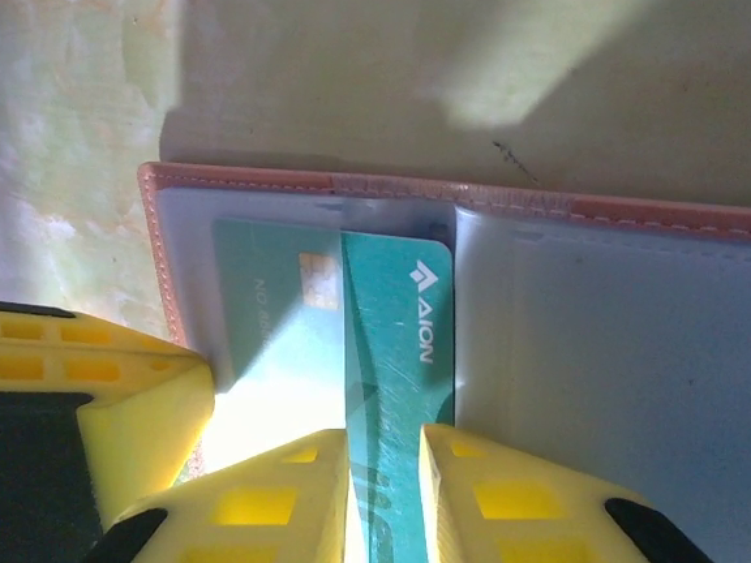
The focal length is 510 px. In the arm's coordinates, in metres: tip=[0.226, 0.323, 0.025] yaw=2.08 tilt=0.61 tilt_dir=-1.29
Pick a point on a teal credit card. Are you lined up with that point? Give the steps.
Teal credit card: at (398, 356)
Going straight down, the gripper lands at: (400, 434)
Error right in the image ≈ 0.000 m
Error up in the image ≈ 0.017 m
Image right, in the arm's axes = (cos(yaw), sin(yaw)) = (cos(2.08), sin(2.08)) = (-0.487, 0.873)
Image up, in the arm's axes = (-sin(yaw), cos(yaw)) = (-0.873, -0.487)
Move = error right × image right + error up × image up = 0.000 × (-0.487, 0.873) + 0.017 × (-0.873, -0.487) = (-0.015, -0.008) m
Goal = tip + move = (0.226, 0.323) + (-0.015, -0.008) = (0.211, 0.315) m
Length of the move = √((-0.015)² + (-0.008)²) = 0.017 m
Lined up (within 0.02 m)? 0.017 < 0.02, so yes
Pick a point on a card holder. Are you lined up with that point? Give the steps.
Card holder: at (633, 331)
Going straight down, the gripper lands at: (400, 434)
Error right in the image ≈ 0.037 m
Error up in the image ≈ 0.029 m
Image right, in the arm's axes = (cos(yaw), sin(yaw)) = (cos(2.08), sin(2.08)) = (-0.487, 0.873)
Image up, in the arm's axes = (-sin(yaw), cos(yaw)) = (-0.873, -0.487)
Move = error right × image right + error up × image up = 0.037 × (-0.487, 0.873) + 0.029 × (-0.873, -0.487) = (-0.043, 0.018) m
Goal = tip + move = (0.226, 0.323) + (-0.043, 0.018) = (0.183, 0.341) m
Length of the move = √((-0.043)² + 0.018²) = 0.047 m
Lined up (within 0.02 m)? 0.047 ≥ 0.02, so no
